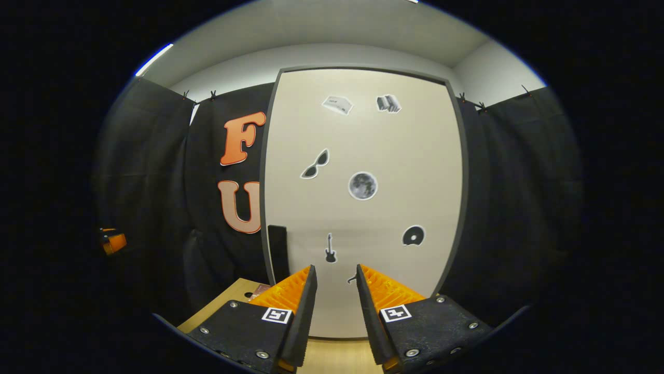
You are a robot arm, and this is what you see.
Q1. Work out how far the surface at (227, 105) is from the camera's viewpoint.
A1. Roughly 74.7 cm.

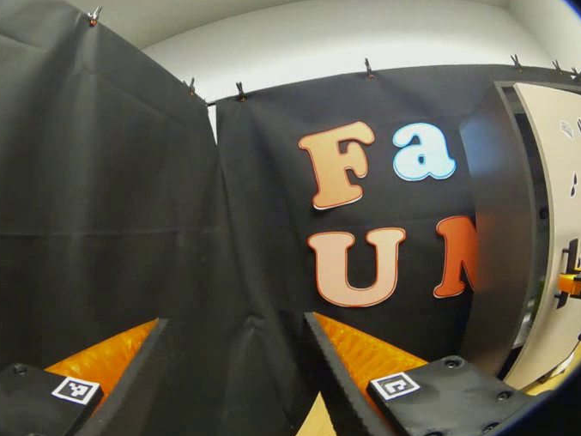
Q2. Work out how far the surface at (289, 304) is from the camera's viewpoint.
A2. Roughly 103.1 cm.

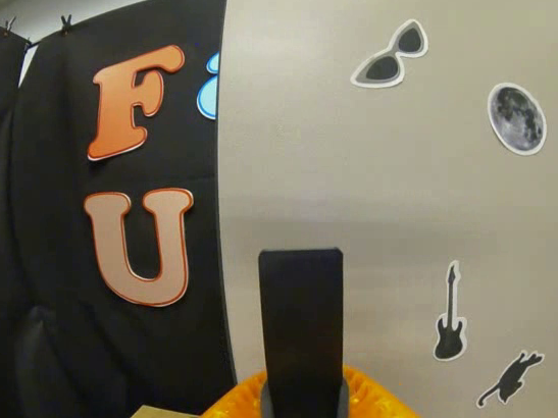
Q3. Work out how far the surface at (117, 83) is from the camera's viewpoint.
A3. Roughly 75.8 cm.

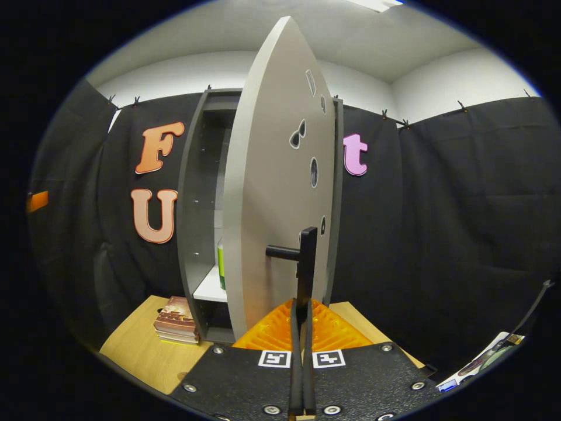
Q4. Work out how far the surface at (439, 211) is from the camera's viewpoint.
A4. Roughly 22.4 cm.

